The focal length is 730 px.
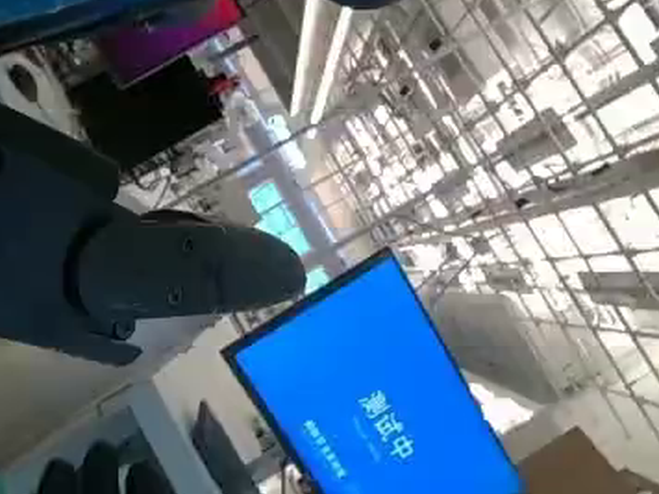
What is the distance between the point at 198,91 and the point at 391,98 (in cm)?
502.8

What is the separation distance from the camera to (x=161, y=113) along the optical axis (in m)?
1.351

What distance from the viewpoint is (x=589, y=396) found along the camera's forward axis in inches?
233.47

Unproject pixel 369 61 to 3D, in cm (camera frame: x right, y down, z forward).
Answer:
(33.7, -158.7, 614.4)

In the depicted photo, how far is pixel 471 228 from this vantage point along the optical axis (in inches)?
255.35

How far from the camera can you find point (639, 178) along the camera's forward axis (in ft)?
13.877

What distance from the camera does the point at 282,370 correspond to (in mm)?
1214

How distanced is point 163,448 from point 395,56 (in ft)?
17.949

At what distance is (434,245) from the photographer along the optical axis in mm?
6484

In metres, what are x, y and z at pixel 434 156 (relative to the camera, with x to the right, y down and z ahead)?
(0.895, -0.796, 6.350)

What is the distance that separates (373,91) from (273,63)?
1.064m

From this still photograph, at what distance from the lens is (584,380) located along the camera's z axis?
6031mm

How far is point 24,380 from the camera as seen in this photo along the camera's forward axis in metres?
2.076

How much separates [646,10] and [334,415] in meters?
3.102

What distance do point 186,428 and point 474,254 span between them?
5.672 m

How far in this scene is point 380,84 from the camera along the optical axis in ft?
20.202

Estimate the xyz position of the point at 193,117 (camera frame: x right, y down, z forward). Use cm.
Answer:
(-25.8, -24.6, 134.6)
